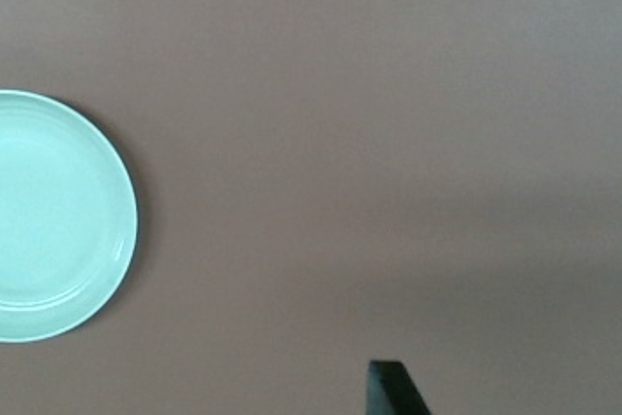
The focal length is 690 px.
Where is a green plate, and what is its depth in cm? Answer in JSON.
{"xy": [7, 198], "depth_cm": 54.4}
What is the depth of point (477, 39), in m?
0.53
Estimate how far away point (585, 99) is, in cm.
53.7
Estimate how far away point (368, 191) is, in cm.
54.6
